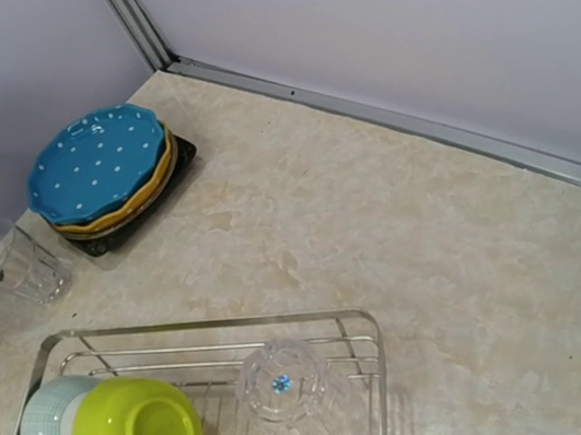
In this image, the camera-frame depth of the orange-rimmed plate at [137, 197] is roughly 63.9 cm.
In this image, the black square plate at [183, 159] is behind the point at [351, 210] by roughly 9.7 cm.
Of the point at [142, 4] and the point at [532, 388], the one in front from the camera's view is the point at [532, 388].
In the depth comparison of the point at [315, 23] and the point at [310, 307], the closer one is the point at [310, 307].
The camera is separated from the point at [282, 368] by 37.9 cm.
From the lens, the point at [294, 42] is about 68.6 cm away.
